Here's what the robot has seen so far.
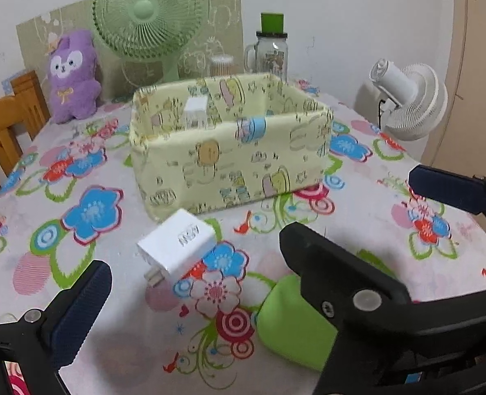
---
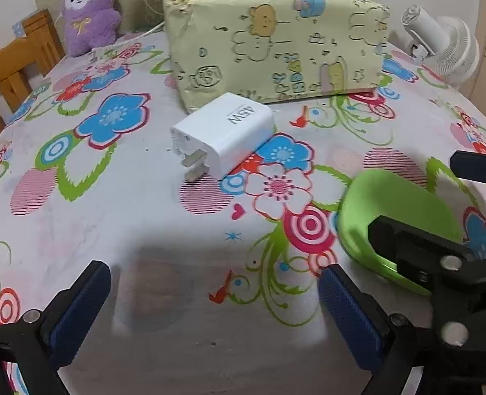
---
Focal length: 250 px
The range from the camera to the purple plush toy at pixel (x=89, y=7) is thirty-three centimetres.
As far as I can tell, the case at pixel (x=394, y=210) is thirteen centimetres from the camera.
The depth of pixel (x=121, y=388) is eight centimetres.
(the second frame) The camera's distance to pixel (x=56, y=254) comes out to thirteen centimetres.
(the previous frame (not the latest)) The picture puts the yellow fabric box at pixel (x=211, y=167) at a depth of twenty-two centimetres.
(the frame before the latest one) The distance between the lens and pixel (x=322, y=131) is twenty-four centimetres.
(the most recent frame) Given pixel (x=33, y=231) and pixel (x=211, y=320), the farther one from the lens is pixel (x=33, y=231).
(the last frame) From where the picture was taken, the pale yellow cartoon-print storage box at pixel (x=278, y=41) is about sixteen centimetres away.
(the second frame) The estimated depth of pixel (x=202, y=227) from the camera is fourteen centimetres.
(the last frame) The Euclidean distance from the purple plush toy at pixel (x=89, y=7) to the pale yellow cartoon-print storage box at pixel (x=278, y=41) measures forty-six centimetres.
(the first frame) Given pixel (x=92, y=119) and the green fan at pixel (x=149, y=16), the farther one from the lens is pixel (x=92, y=119).
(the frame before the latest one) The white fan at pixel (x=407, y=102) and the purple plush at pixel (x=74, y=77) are ninety-four centimetres apart.
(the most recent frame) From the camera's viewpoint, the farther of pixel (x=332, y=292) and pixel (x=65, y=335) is pixel (x=332, y=292).
